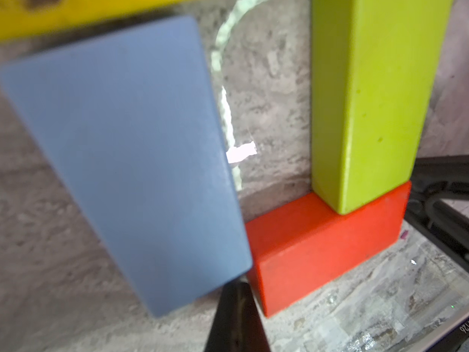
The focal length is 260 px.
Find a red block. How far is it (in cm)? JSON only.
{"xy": [309, 244], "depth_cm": 7.7}
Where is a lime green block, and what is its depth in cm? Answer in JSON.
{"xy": [382, 3], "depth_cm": 5.2}
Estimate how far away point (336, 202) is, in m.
0.077
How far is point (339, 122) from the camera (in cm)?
6.4
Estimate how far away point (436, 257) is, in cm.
16.9
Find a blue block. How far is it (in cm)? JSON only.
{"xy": [112, 99], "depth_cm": 3.9}
